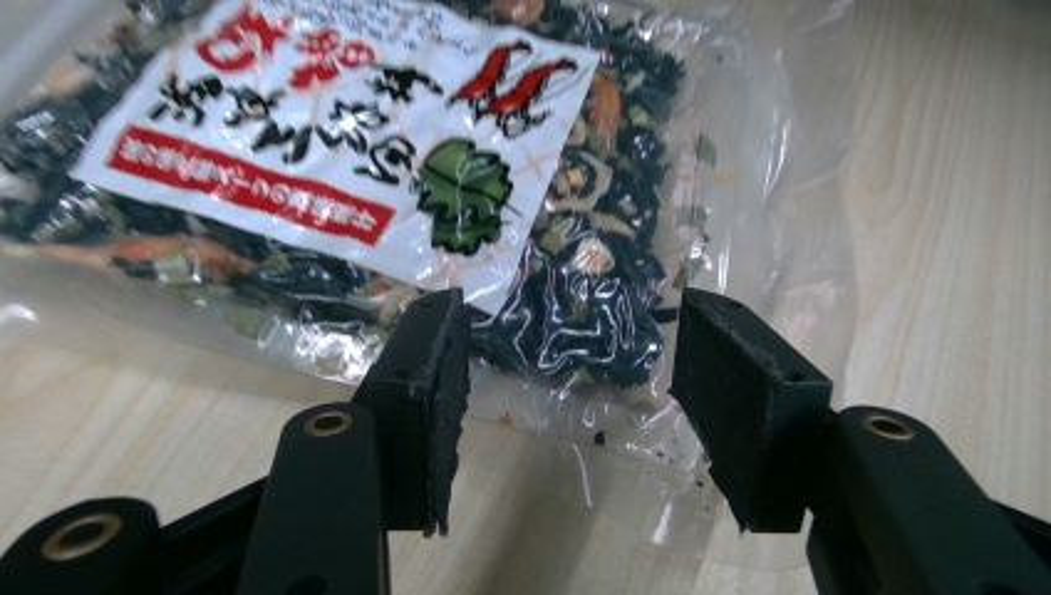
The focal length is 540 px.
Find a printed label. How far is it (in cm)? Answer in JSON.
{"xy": [348, 125], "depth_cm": 15.0}
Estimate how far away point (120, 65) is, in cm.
15.7
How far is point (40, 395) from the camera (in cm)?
12.7
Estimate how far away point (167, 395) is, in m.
0.129
